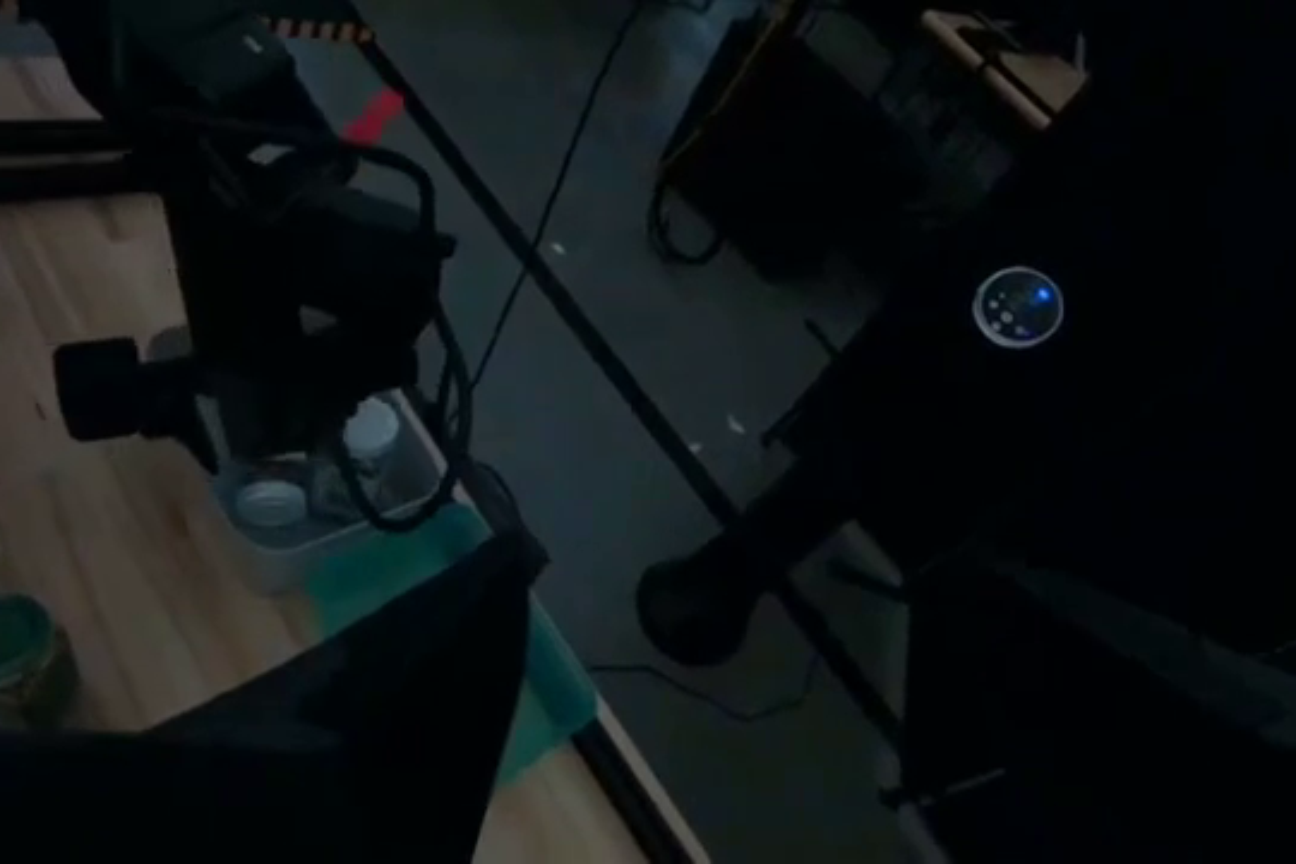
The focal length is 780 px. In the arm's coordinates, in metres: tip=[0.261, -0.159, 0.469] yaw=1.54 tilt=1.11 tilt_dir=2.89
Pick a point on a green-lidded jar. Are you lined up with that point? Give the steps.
Green-lidded jar: pixel (1, 651)
Going straight down, the gripper lands: below the image
Error right in the image ≈ -0.204 m
Error up in the image ≈ 0.104 m
Image right, in the arm's axes = (cos(yaw), sin(yaw)) = (cos(1.54), sin(1.54)) = (0.031, 1.000)
Image up, in the arm's axes = (-sin(yaw), cos(yaw)) = (-1.000, 0.031)
Move = error right × image right + error up × image up = -0.204 × (0.031, 1.000) + 0.104 × (-1.000, 0.031) = (-0.110, -0.201) m
New position = tip + move = (0.261, -0.159) + (-0.110, -0.201) = (0.151, -0.360) m
Distance to move = √((-0.110)² + (-0.201)²) = 0.229 m
Lined up (within 0.02 m)? 0.229 ≥ 0.02, so no
